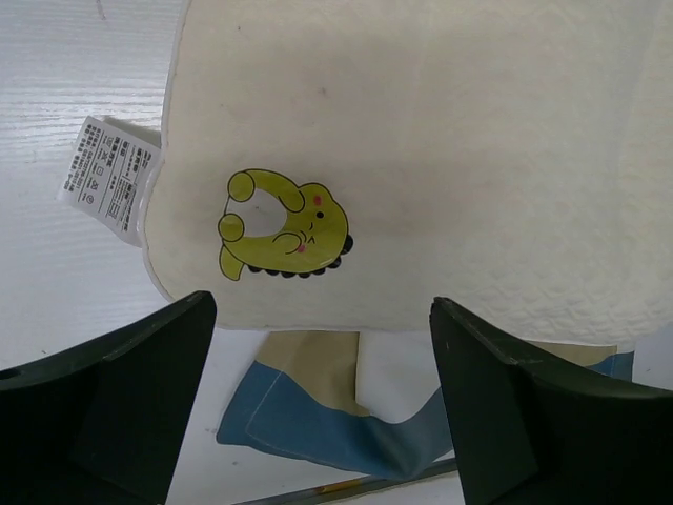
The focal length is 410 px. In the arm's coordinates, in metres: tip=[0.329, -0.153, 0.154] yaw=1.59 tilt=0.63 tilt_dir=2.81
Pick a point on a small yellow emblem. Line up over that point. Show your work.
Small yellow emblem: pixel (284, 224)
Going straight down, the gripper lands at: (297, 258)
Offset right in the image ~ -0.006 m
Offset up in the image ~ 0.016 m
Image right, in the arm's axes = (cos(yaw), sin(yaw)) = (cos(1.59), sin(1.59)) = (-0.019, 1.000)
Image up, in the arm's axes = (-sin(yaw), cos(yaw)) = (-1.000, -0.019)
Move = offset right * image right + offset up * image up = -0.006 * (-0.019, 1.000) + 0.016 * (-1.000, -0.019) = (-0.016, -0.006) m
Goal = tip + move = (0.329, -0.153) + (-0.016, -0.006) = (0.313, -0.159) m
Length of the move = sqrt((-0.016)**2 + (-0.006)**2) = 0.017 m
Already lined up (within 0.02 m)? 0.017 < 0.02, so yes
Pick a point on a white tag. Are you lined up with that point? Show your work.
White tag: pixel (109, 178)
Going straight down, the gripper lands at: (297, 258)
Offset right in the image ~ -0.093 m
Offset up in the image ~ 0.035 m
Image right, in the arm's axes = (cos(yaw), sin(yaw)) = (cos(1.59), sin(1.59)) = (-0.019, 1.000)
Image up, in the arm's axes = (-sin(yaw), cos(yaw)) = (-1.000, -0.019)
Move = offset right * image right + offset up * image up = -0.093 * (-0.019, 1.000) + 0.035 * (-1.000, -0.019) = (-0.033, -0.094) m
Goal = tip + move = (0.329, -0.153) + (-0.033, -0.094) = (0.296, -0.247) m
Length of the move = sqrt((-0.033)**2 + (-0.094)**2) = 0.100 m
Lined up (within 0.02 m)? 0.100 >= 0.02, so no
